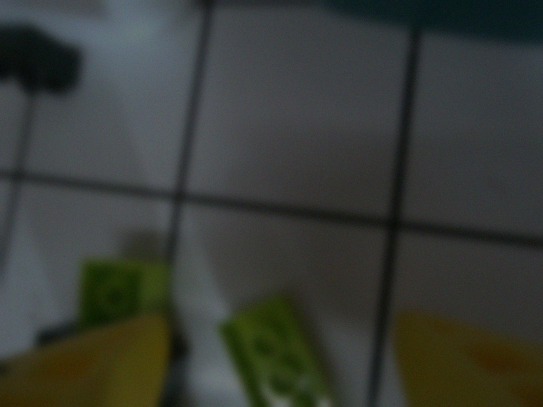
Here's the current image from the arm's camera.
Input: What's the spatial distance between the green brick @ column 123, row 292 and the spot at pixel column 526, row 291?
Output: 16.4 cm
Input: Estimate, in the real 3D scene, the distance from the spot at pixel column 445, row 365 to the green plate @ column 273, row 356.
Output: 8.0 cm
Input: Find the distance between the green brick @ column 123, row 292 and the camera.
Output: 14.5 cm
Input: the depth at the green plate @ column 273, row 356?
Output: 13.3 cm
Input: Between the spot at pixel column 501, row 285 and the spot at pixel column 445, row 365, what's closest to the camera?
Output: the spot at pixel column 445, row 365
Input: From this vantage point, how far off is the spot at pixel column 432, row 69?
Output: 14.3 cm
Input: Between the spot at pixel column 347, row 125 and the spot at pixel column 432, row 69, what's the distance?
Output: 4.3 cm
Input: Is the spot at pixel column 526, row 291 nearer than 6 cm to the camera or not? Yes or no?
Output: no
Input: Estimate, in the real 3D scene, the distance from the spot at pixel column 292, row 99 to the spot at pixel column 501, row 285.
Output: 11.7 cm
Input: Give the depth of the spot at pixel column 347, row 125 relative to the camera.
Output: 14.8 cm
